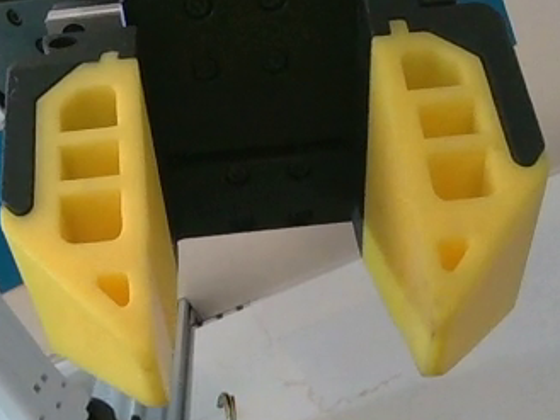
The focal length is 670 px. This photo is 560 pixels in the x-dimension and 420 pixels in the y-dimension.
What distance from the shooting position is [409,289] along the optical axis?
11.9 cm

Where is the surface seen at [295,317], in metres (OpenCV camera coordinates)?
(0.017, 0.123, 0.763)

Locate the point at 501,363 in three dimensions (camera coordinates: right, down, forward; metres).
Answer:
(0.191, 0.133, 0.588)

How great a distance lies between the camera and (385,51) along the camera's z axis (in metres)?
0.13

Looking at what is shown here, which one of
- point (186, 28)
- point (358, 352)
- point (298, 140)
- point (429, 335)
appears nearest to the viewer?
point (429, 335)

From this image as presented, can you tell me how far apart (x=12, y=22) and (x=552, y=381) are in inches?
19.31

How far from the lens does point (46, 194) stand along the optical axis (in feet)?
0.38

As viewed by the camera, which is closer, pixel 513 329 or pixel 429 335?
pixel 429 335

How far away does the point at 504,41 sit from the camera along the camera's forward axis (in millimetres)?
134

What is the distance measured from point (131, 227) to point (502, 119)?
69mm

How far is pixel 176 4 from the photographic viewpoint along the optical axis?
0.14m

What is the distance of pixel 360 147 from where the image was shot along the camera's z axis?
17.0 centimetres

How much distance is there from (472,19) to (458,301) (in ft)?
0.20

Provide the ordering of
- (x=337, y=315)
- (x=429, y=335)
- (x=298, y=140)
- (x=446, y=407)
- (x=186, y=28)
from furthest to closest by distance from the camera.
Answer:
1. (x=337, y=315)
2. (x=446, y=407)
3. (x=298, y=140)
4. (x=186, y=28)
5. (x=429, y=335)

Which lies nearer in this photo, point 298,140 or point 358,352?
point 298,140

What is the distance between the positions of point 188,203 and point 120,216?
2.24 inches

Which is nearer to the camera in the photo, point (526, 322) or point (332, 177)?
point (332, 177)

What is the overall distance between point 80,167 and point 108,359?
0.04 meters

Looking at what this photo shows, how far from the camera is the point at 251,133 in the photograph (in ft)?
0.54

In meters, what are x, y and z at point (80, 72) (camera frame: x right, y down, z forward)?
(-0.040, -0.027, 0.132)

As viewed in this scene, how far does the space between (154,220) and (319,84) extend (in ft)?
0.19

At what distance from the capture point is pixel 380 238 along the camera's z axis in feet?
0.45

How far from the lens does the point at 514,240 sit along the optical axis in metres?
0.11
